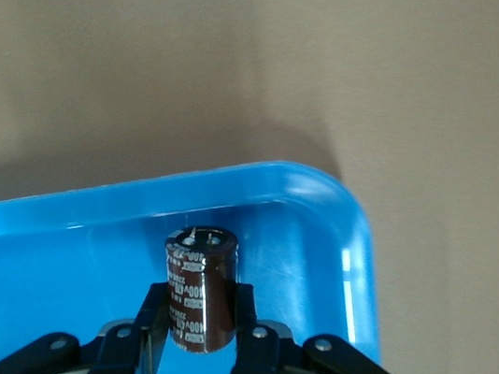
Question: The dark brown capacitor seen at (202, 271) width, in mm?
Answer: 25 millimeters.

